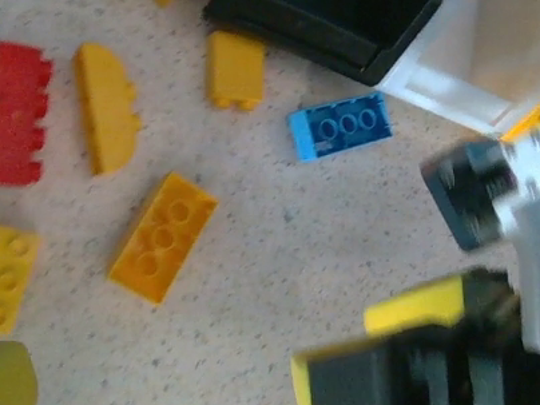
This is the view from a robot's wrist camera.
> Vertical direction only, in the image: which way is the yellow lego @ (x=159, y=241) from the blue lego @ (x=334, y=127), up or down?
down
> Direction check: does moving the yellow lego @ (x=159, y=241) to the blue lego @ (x=334, y=127) mean going left or right in the image?
right
> Is the blue lego @ (x=334, y=127) narrow enough to fit between the fingers when they open to 2 cm?
nope
> Robot gripper fingers open to 6 cm: is the yellow lego @ (x=159, y=241) narrow enough to fit between them?
yep
